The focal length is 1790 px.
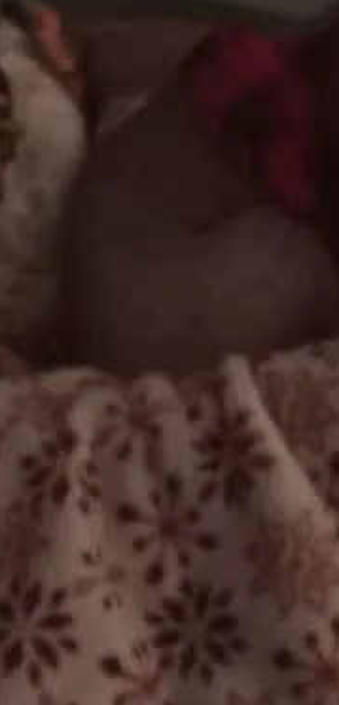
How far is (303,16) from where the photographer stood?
1.52 meters

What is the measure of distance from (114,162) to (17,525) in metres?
0.35

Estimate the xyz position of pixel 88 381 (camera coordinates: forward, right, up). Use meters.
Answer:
(1.15, -0.05, -0.02)

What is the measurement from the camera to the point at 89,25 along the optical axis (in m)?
1.44

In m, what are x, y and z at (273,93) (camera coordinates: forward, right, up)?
(1.27, 0.07, 0.18)

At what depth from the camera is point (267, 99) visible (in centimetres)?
127

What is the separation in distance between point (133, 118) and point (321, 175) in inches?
7.1

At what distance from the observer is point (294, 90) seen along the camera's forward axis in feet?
4.14

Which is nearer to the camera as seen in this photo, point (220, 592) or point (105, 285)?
point (220, 592)

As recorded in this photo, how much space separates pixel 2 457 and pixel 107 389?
0.09m

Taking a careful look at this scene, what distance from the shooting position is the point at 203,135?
51.2 inches

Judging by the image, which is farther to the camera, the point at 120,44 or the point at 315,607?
the point at 120,44

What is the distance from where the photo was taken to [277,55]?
129cm

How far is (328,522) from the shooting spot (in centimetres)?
108

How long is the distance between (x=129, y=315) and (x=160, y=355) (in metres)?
0.04

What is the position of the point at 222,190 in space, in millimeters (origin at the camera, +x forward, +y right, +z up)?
(1284, 38, 116)

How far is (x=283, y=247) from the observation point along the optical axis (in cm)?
124

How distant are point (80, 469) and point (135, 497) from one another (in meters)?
0.04

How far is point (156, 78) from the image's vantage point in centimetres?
139

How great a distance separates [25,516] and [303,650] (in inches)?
7.1

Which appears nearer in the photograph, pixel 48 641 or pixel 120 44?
pixel 48 641
